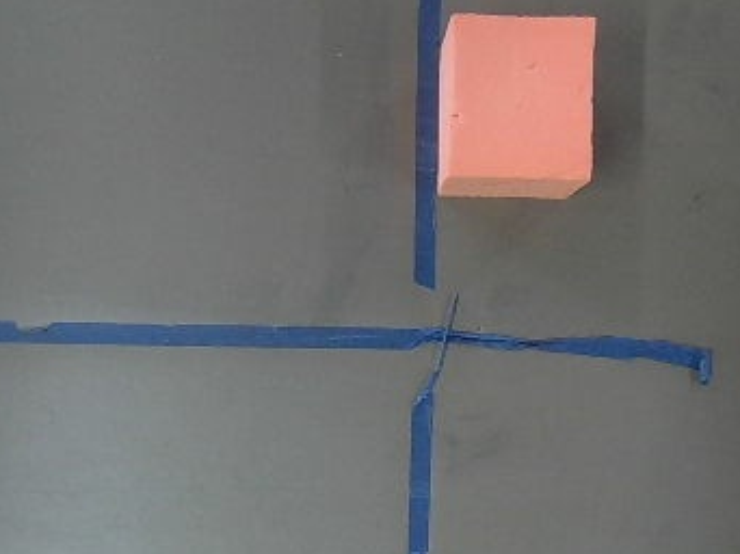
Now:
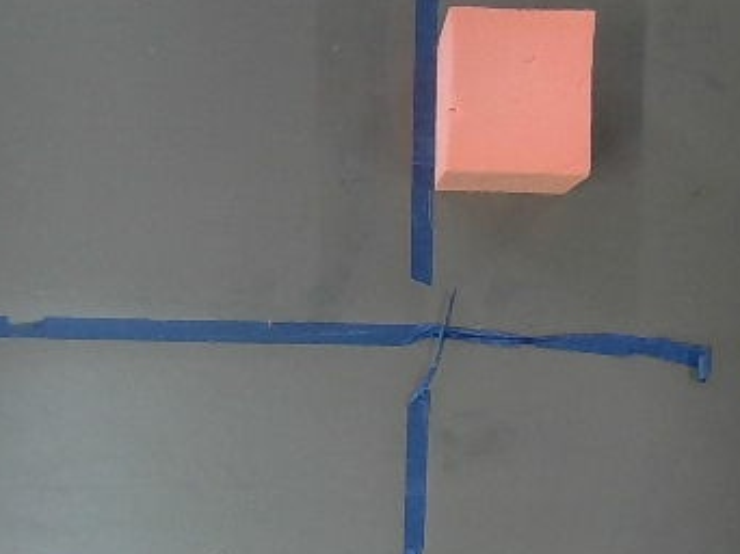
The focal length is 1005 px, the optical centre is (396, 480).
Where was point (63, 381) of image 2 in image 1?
[70, 386]
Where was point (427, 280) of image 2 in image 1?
[430, 284]
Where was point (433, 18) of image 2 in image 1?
[435, 25]
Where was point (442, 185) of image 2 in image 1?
[445, 190]
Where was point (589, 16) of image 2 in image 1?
[590, 22]
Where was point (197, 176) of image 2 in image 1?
[203, 182]
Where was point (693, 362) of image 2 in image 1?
[695, 365]
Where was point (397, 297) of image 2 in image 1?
[400, 301]
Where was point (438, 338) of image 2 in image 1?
[441, 342]
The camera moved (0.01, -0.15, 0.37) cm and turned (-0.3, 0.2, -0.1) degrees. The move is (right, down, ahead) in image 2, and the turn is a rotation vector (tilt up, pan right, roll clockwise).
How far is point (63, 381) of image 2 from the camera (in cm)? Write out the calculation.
Same point in image 1: (70, 386)
Lens distortion: small
Without the rotation = (70, 386) rotated by (0.3, -0.2, 0.1) degrees = (66, 380)
Parallax in x = 66 - 63 = 3 px, too small to triangulate
Depth ≈ 46.6 cm
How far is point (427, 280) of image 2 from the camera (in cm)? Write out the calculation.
Same point in image 1: (430, 284)
Lens distortion: small
Without the rotation = (430, 284) rotated by (0.3, -0.2, 0.1) degrees = (427, 279)
Parallax in y = 279 - 280 = -1 px, too small to triangulate
Depth ≈ 46.0 cm
